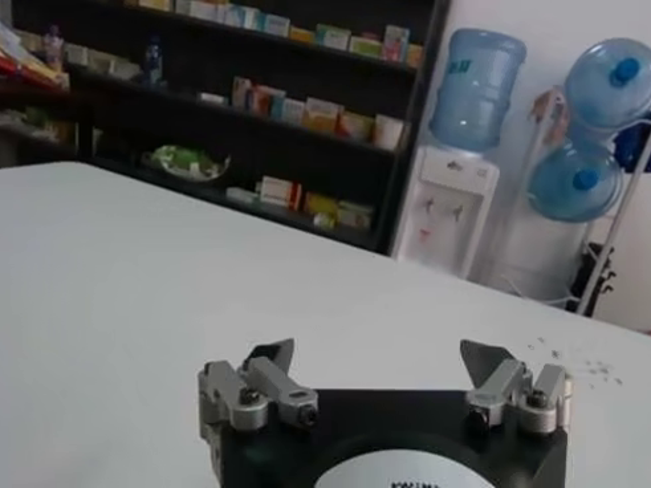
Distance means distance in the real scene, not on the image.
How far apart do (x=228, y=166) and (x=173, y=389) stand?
6.185 ft

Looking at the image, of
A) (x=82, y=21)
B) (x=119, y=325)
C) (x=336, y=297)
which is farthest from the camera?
(x=82, y=21)

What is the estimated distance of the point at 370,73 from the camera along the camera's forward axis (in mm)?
1810

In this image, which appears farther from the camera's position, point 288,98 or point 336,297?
point 288,98

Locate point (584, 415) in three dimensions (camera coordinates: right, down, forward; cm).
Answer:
(25.0, 16.6, 40.3)

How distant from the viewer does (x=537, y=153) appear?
145.3 cm

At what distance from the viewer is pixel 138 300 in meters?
0.454

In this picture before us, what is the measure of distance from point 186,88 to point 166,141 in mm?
278

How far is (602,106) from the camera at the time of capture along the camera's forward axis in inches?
50.29

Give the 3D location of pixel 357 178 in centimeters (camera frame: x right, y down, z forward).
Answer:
(14.3, -29.0, 194.6)

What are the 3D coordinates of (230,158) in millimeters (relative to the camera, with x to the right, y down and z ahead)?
(-449, -405, 2125)

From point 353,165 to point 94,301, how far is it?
1587 mm

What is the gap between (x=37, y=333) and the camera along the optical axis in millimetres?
380

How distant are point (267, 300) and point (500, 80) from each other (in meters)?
1.293

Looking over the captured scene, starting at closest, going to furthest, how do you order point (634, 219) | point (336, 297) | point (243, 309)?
point (243, 309) → point (336, 297) → point (634, 219)

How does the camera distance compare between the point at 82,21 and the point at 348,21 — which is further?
the point at 82,21

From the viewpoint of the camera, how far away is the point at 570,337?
1.814 ft

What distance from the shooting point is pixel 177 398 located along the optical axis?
0.338m

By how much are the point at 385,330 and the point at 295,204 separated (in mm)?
1548

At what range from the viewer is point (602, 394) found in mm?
442

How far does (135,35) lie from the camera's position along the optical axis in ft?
6.975

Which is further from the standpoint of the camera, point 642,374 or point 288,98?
point 288,98

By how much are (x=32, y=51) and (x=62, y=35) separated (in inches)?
6.99
